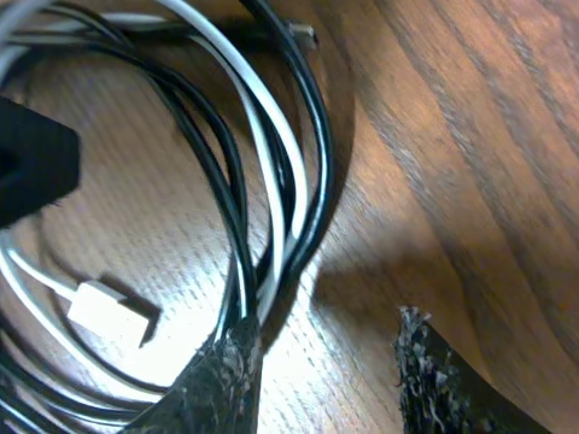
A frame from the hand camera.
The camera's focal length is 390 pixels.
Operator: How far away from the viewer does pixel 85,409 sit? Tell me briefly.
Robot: Depth: 13.9 centimetres.
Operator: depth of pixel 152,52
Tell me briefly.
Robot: 12.2 centimetres.
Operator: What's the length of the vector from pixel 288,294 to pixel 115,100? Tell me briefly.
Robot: 8.2 centimetres
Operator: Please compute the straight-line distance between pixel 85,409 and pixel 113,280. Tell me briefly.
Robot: ~4.6 centimetres
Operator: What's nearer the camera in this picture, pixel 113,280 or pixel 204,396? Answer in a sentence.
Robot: Pixel 204,396 is nearer.
